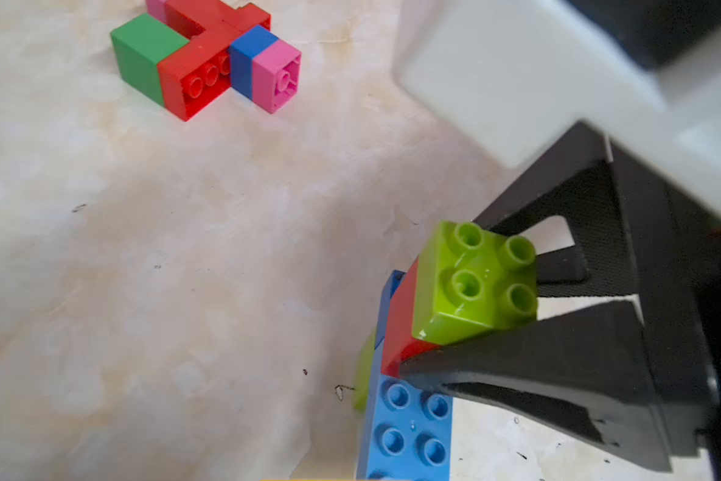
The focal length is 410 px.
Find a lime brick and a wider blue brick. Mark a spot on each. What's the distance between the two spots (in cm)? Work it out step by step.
Lime brick: at (477, 267), depth ~ 12.2 cm
Wider blue brick: at (258, 39), depth ~ 28.2 cm
Difference across the image ~ 18.3 cm
Depth difference = 28.2 - 12.2 = 16.0 cm
Straight-line distance = sqrt(difference across the image**2 + depth difference**2) = sqrt(18.3**2 + 16.0**2) = 24.3 cm
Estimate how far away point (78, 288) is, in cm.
21.5
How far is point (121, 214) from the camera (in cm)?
23.9
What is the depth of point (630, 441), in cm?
10.5
